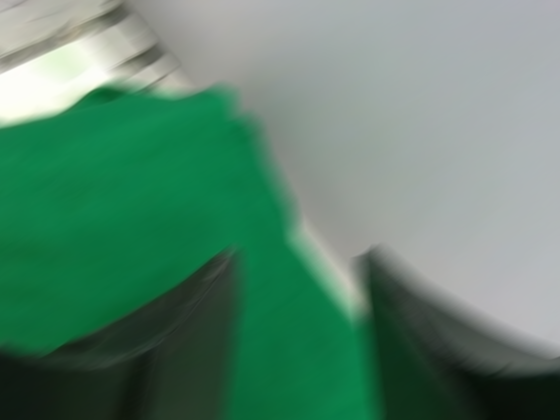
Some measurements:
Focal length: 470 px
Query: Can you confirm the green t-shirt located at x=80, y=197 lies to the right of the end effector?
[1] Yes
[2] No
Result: 2
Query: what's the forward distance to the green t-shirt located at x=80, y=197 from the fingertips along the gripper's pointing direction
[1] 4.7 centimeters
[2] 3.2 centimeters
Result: 1
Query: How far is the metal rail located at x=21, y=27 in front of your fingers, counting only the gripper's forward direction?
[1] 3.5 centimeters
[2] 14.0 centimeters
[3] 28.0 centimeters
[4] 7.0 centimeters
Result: 2
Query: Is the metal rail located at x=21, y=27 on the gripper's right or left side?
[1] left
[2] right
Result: 1
